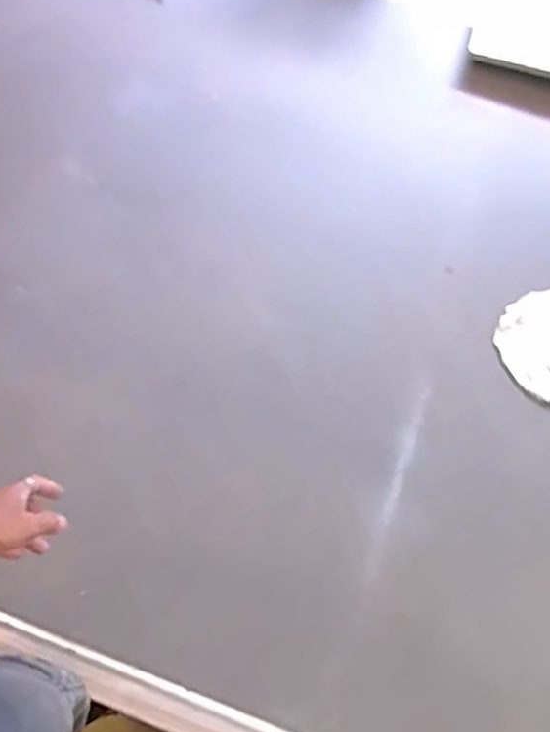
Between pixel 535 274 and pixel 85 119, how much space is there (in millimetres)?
805

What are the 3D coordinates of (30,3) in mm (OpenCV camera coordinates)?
(-457, -679, 1268)

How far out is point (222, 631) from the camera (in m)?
1.043

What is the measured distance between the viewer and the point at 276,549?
3.549ft

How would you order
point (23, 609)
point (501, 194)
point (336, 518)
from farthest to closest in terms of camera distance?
point (501, 194)
point (336, 518)
point (23, 609)

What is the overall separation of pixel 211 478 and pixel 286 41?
32.71 inches

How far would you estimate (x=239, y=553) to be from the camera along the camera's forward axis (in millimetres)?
1077

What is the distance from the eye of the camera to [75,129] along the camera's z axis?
1.219 meters

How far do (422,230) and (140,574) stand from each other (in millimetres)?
714

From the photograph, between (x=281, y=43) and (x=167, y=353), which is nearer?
(x=167, y=353)

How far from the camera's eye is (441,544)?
1065mm

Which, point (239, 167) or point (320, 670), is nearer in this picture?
point (320, 670)

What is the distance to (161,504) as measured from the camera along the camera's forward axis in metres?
1.100

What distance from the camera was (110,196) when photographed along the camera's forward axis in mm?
1177

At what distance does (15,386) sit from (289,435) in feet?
1.434

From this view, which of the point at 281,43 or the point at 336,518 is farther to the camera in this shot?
the point at 281,43

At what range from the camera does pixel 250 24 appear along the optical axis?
4.381ft

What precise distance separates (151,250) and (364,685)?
28.45 inches

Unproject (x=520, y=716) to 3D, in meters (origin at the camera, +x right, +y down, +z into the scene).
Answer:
(0.319, 0.460, 0.999)

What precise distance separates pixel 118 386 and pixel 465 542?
0.570m

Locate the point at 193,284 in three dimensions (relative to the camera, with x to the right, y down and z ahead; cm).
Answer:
(-13.5, -13.6, 116.8)

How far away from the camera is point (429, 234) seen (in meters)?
1.214

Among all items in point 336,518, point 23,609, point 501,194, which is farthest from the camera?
point 501,194
